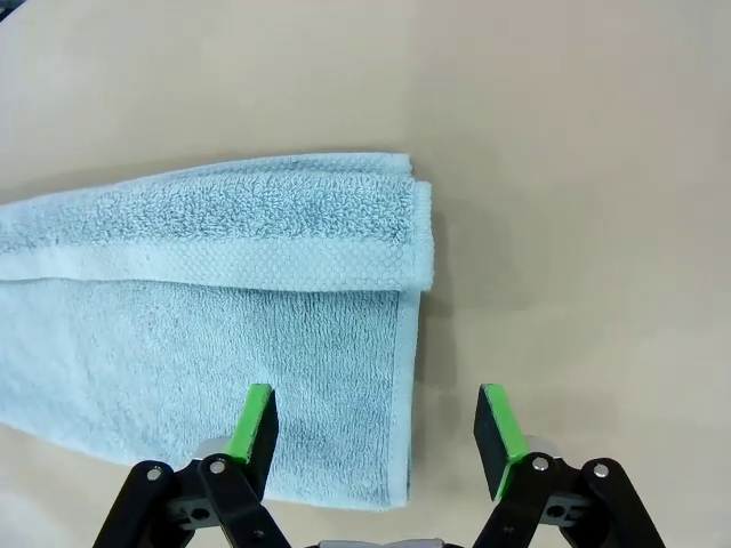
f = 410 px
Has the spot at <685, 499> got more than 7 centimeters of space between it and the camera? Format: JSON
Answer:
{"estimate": true}
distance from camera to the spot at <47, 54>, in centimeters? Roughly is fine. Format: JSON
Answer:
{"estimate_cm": 14}
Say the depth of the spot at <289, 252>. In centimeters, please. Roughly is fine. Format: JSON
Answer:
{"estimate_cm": 14}
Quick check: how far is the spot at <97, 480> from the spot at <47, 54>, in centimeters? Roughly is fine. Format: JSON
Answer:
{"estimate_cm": 27}
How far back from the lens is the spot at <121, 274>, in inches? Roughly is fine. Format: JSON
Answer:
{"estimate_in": 6}
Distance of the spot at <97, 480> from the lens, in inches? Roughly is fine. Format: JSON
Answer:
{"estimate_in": 9}
